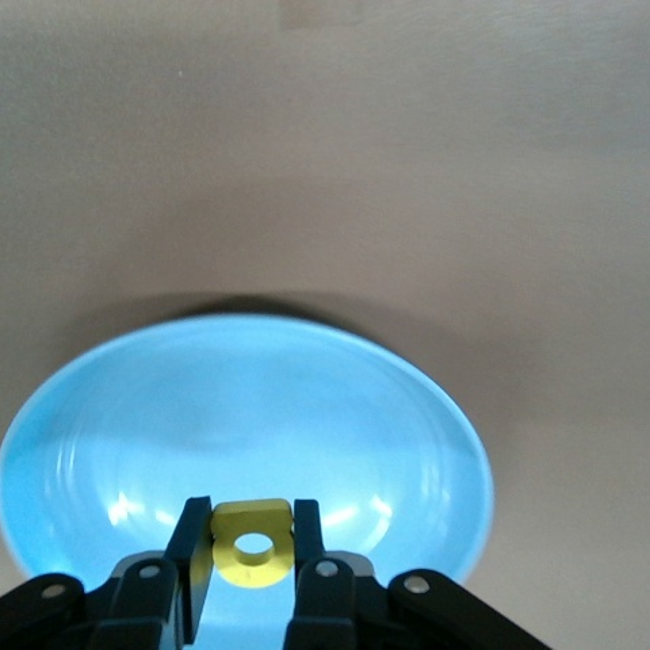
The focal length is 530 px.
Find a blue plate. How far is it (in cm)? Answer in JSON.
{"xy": [229, 406], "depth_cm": 21.0}
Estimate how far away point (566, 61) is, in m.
0.16
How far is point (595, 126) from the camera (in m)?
0.17
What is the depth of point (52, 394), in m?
0.19
